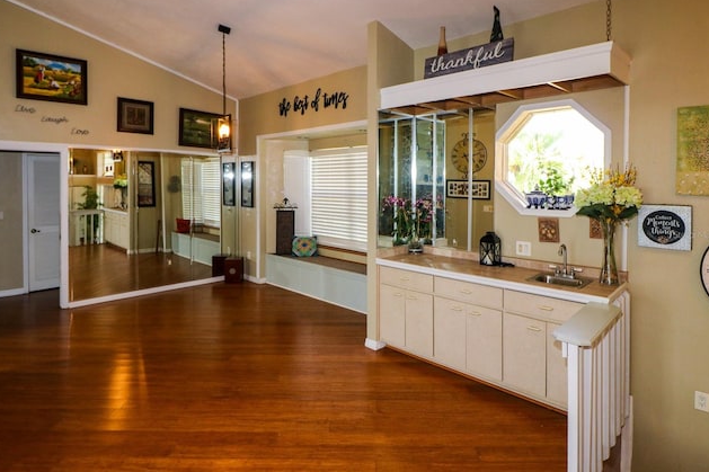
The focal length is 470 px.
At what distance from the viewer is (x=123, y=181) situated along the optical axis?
21.6ft

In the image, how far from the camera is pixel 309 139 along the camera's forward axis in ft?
23.4

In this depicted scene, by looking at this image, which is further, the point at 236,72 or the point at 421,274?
the point at 236,72

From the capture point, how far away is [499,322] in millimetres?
3493

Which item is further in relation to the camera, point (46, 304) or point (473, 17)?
point (46, 304)

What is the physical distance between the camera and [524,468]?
2654 mm

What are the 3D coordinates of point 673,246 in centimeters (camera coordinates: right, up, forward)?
(210, -7, 307)

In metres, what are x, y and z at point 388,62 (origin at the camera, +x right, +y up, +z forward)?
(0.32, 1.64, 4.38)

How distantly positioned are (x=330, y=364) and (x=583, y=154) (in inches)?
107

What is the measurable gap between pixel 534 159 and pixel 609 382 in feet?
6.63

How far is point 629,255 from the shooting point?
3.28 meters

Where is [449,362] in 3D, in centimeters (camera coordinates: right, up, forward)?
(79, -105, 389)

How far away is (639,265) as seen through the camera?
324 centimetres

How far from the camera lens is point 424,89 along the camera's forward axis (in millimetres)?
3895

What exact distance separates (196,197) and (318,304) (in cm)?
275

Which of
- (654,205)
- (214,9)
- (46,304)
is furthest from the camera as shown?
(46,304)

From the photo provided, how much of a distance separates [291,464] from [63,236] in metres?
4.90

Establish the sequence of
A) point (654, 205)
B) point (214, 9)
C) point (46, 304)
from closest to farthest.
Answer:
point (654, 205) < point (214, 9) < point (46, 304)

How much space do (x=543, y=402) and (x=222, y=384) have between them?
243cm

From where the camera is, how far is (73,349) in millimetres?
4480

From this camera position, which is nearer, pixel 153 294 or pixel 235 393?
pixel 235 393

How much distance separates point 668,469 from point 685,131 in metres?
2.25

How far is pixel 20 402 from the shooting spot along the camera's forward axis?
3.37 metres
